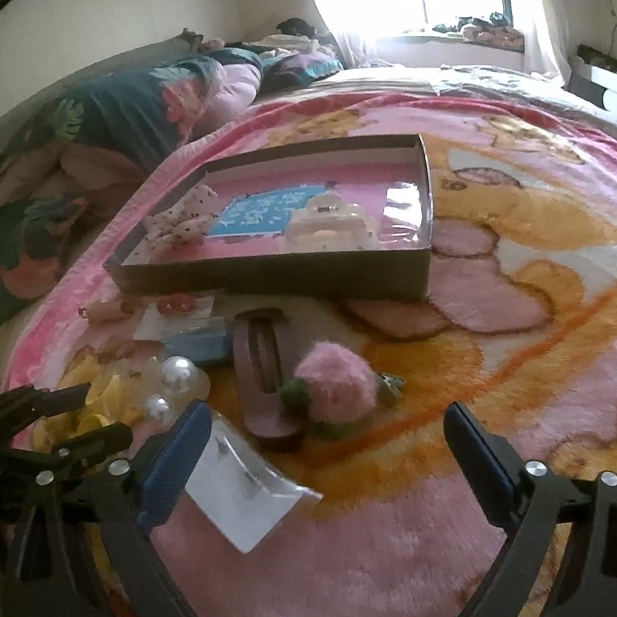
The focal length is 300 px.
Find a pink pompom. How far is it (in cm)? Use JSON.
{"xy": [339, 380], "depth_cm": 12.6}
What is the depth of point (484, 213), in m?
0.236
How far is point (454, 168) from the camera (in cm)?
30.0
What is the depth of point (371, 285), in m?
0.187
